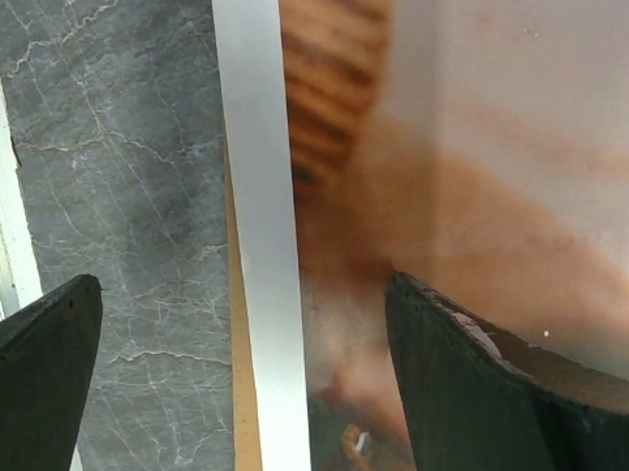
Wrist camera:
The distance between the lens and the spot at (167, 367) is 179 millimeters.
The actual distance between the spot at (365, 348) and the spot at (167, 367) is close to 65 millimeters.
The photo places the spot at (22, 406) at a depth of 91 millimeters.
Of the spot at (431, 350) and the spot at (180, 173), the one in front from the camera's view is the spot at (431, 350).
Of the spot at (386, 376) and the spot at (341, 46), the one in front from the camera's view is the spot at (341, 46).
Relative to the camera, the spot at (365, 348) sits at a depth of 164 millimeters.
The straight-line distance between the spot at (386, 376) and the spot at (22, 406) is 103 millimeters.
